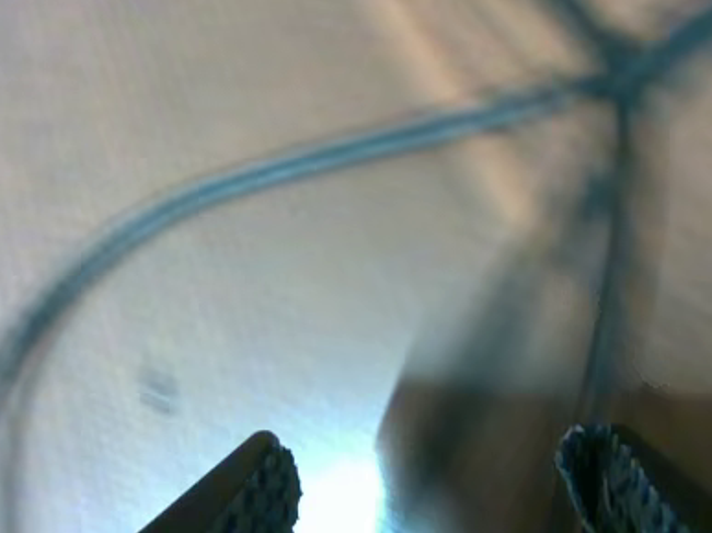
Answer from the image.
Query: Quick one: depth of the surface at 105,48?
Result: It's roughly 173 millimetres from the lens.
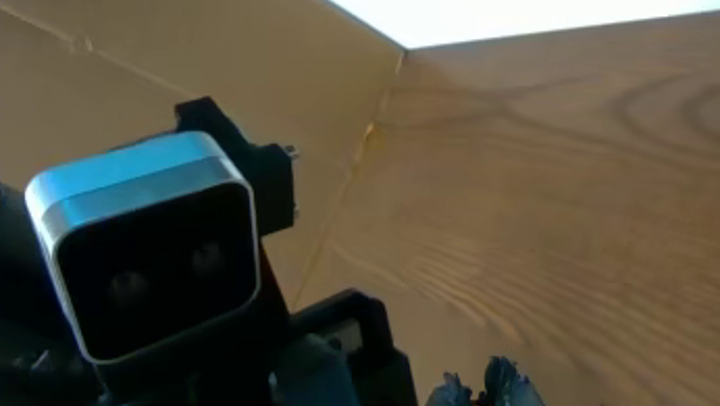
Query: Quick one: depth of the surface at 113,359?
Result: It's roughly 168 millimetres from the lens.
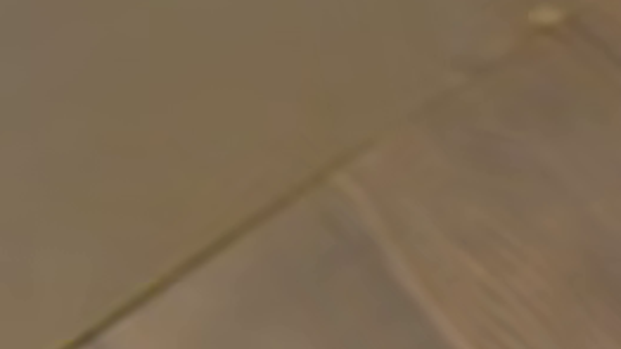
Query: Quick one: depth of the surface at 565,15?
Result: It's roughly 564 millimetres from the lens.
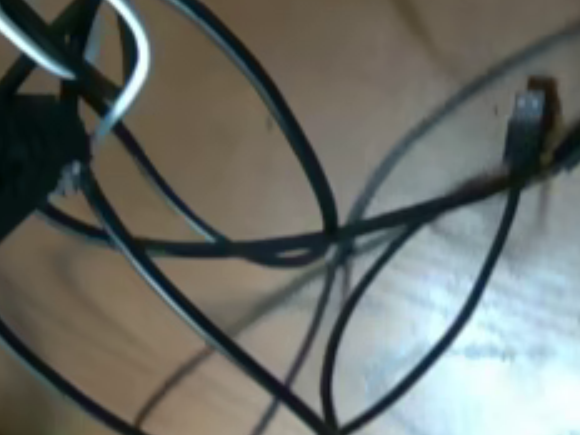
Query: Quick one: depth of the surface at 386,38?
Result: It's roughly 364 millimetres from the lens.
